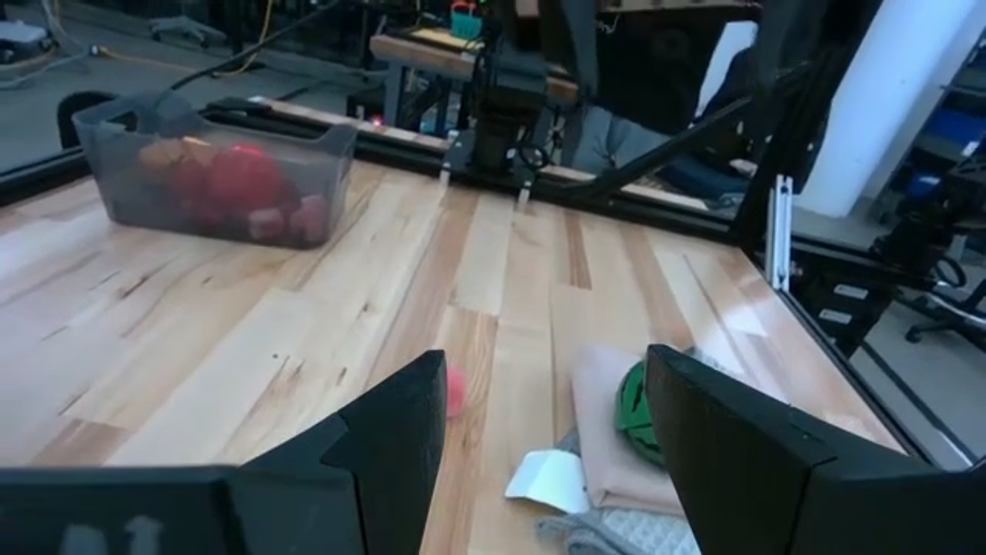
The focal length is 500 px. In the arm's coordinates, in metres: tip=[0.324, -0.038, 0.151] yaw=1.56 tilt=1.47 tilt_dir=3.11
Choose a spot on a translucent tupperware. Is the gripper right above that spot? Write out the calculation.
Translucent tupperware: pixel (204, 178)
Going straight down, the gripper lands: below the image
Gap right in the image ≈ -0.229 m
Gap up in the image ≈ 0.296 m
Image right, in the arm's axes = (cos(yaw), sin(yaw)) = (cos(1.56), sin(1.56)) = (0.011, 1.000)
Image up, in the arm's axes = (-sin(yaw), cos(yaw)) = (-1.000, 0.011)
Move = gap right × image right + gap up × image up = -0.229 × (0.011, 1.000) + 0.296 × (-1.000, 0.011) = (-0.299, -0.226) m
Goal = tip + move = (0.324, -0.038) + (-0.299, -0.226) = (0.025, -0.264) m
Distance to move = √((-0.299)² + (-0.226)²) = 0.375 m
Lined up (within 0.02 m)? 0.375 ≥ 0.02, so no
